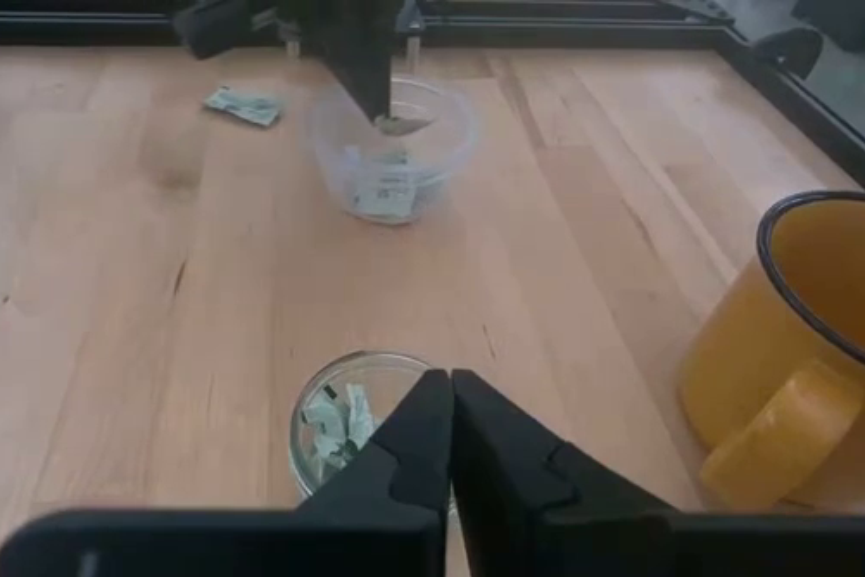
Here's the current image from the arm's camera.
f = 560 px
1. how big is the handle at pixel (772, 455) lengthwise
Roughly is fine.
0.06 m
